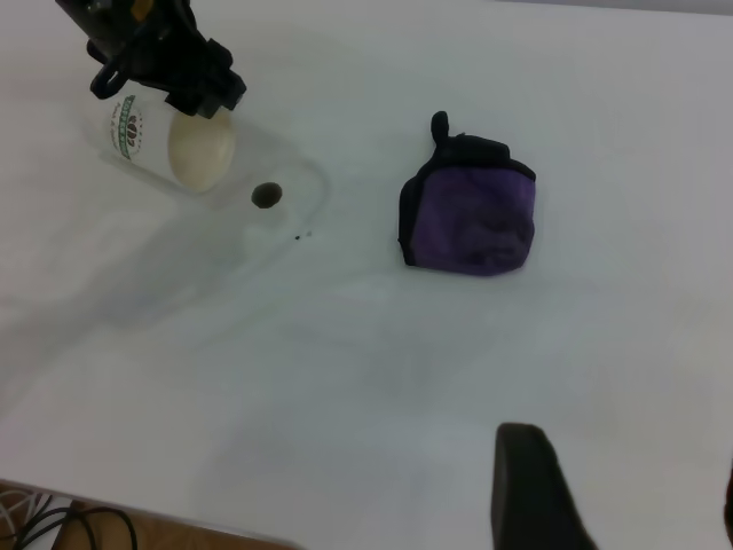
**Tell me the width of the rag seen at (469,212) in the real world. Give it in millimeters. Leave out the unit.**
111

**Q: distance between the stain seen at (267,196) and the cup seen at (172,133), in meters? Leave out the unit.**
0.097

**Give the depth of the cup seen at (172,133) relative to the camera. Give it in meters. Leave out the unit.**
0.599

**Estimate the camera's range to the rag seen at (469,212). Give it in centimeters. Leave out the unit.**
57.1

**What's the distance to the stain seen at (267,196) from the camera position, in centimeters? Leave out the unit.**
63.2

